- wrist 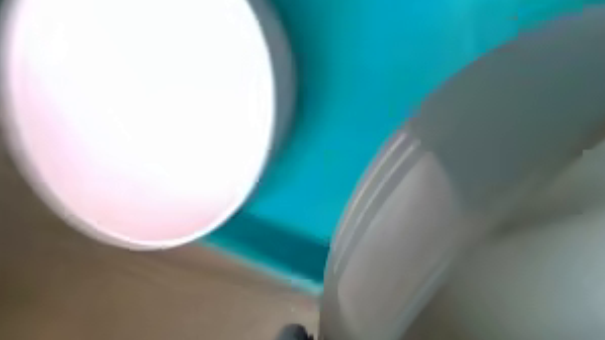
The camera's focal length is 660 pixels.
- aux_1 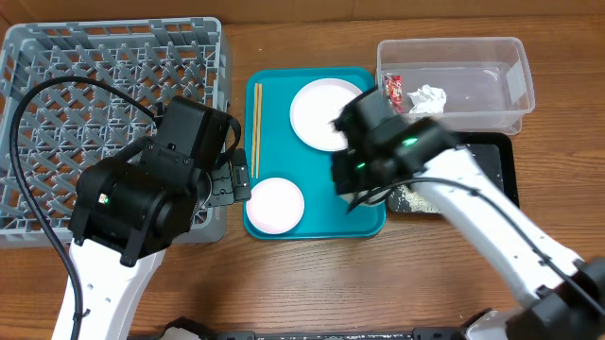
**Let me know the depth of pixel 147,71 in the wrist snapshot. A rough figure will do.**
About 277 millimeters.

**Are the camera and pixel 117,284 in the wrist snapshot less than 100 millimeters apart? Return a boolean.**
False

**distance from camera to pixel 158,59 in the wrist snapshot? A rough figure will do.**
About 273 millimeters.

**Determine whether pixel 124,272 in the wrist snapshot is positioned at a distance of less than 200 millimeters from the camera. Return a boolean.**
False

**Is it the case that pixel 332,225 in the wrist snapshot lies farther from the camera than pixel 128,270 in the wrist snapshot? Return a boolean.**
False

